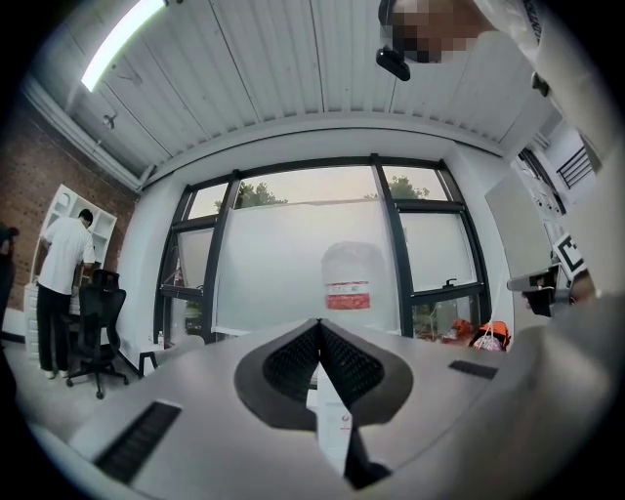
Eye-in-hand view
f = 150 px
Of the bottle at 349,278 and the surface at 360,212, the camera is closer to the bottle at 349,278.
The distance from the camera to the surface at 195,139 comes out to 4.3 feet.
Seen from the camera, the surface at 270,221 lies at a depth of 4.6 feet.
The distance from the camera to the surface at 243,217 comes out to 4.8 feet.
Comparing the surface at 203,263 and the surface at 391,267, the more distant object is the surface at 203,263.
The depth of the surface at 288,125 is 3.9 feet.
